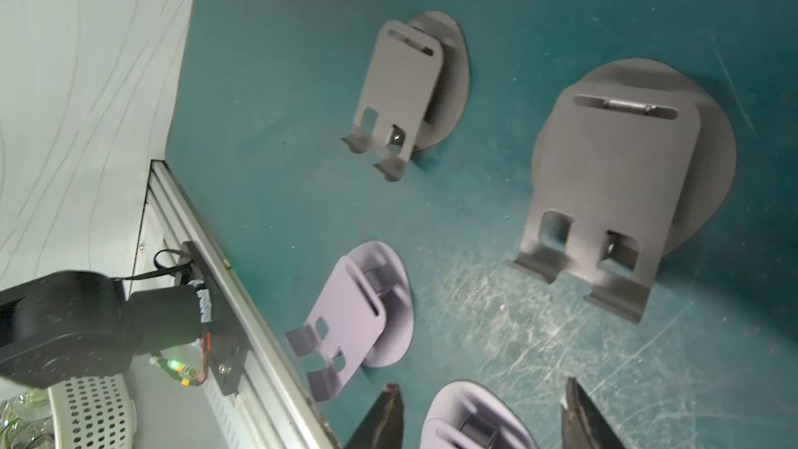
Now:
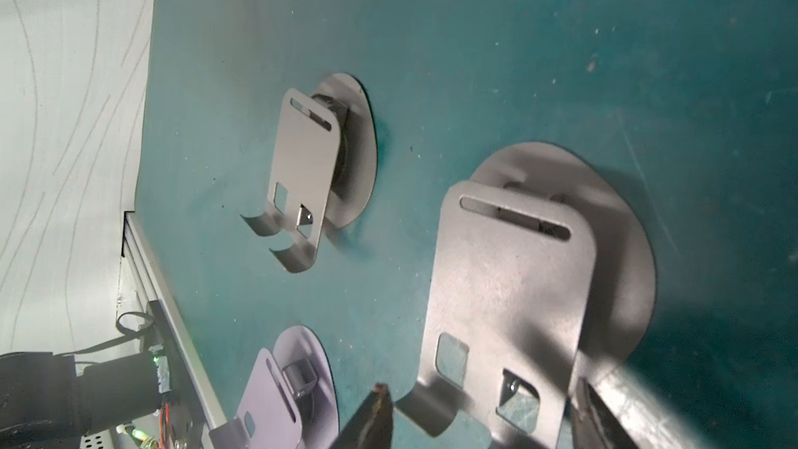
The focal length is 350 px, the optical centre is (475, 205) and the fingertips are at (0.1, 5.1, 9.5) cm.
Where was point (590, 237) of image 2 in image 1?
[696, 114]
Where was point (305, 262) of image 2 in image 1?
[396, 174]
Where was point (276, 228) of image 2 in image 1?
[364, 147]
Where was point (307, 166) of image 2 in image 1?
[403, 90]
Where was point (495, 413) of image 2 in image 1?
[596, 266]
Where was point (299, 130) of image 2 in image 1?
[396, 58]
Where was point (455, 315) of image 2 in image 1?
[560, 195]
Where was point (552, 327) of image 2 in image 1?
[654, 191]
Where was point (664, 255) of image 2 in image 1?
[744, 137]
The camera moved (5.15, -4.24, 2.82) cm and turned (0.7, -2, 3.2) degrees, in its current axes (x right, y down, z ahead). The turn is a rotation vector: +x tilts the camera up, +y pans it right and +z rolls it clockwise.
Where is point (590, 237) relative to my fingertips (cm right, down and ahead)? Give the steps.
Same point in image 1: (696, 114)
Lens distortion: small
With the camera's turn undone = (696, 114) rotated by (-0.7, 2, -3.2) degrees = (707, 104)
Parallax in y = 104 − 237 = -133 px
Pixels from centre = 104 − 205 = -101 px
Depth = (focal length × move down − pixels from centre × move ahead) / parallax = (350 × (-4.24) − (-101) × 2.82) / (-133) = (-1484 − (-284.82)) / (-133) = -1199.18 / (-133) = 9.0 cm
Right of the camera = (x − centre x) × depth / focal length = (590 − 475) × 9.0 / 350 = 3.0 cm
Down from the camera = (y − centre y) × depth / focal length = (237 − 205) × 9.0 / 350 = 0.8 cm
Offset = (right, down, depth) − fingertips = (3.0, 0.8, 9.0) − (0.1, 5.1, 9.5) = (2.9, -4.3, -0.5) cm
Between the fingers? no
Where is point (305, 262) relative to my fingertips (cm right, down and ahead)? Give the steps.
Same point in image 1: (396, 174)
Lens distortion: small
With the camera's turn undone = (396, 174) rotated by (-0.7, 2, -3.2) degrees = (407, 183)
Parallax in x = 407 − 305 = 102 px
Pixels from centre = 407 − 475 = -68 px
Depth = (focal length × move right − pixels from centre × move ahead) / parallax = (350 × 5.15 − (-68) × 2.82) / 102 = (1802.5 − (-191.76)) / 102 = 1994.26 / 102 = 19.6 cm
Right of the camera ≈ -9.5 cm
Down from the camera ≈ 3.0 cm
Offset = (right, down, depth) − fingertips = (-9.5, 3.0, 19.6) − (0.1, 5.1, 9.5) = (-9.6, -2.1, 10.1) cm
Between the fingers? no
